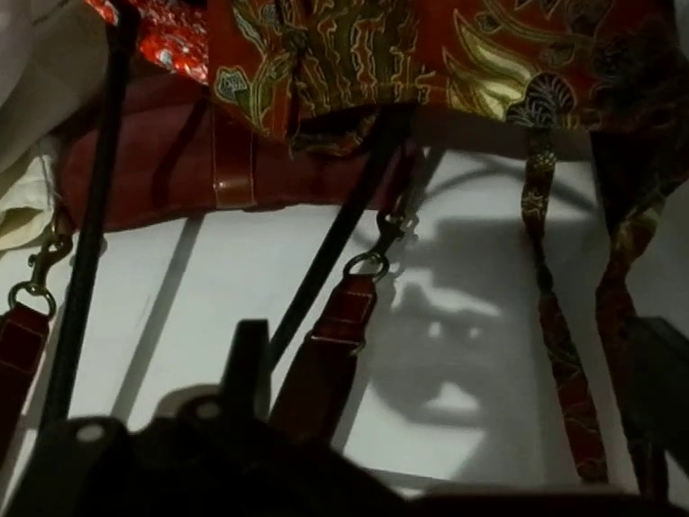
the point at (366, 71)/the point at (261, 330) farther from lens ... The point at (366, 71)
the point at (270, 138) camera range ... 37.2 centimeters
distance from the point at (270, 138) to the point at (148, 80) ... 18.3 centimeters
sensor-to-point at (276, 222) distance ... 45.7 centimeters
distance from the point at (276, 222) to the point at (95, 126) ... 15.3 centimeters
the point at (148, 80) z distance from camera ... 50.3 centimeters
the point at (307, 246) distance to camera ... 44.2 centimeters
